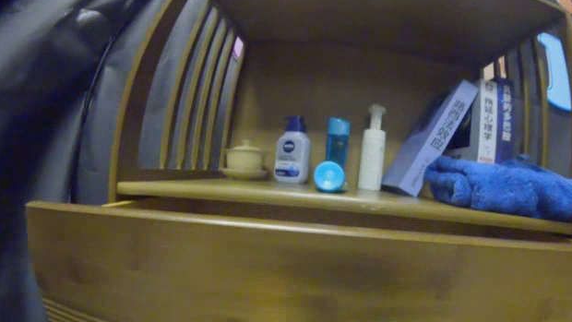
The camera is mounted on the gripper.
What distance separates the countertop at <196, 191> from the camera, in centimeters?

It's roughly 28.7cm from the lens.

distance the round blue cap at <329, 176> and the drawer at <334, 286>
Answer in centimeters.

Best guess: 17.5cm.

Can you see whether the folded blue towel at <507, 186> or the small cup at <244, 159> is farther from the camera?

The small cup is the more distant one.

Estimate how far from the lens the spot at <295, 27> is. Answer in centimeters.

About 58.0cm from the camera.

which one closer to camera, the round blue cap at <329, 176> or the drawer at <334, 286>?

The drawer.

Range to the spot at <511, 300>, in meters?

Depth: 0.118m.

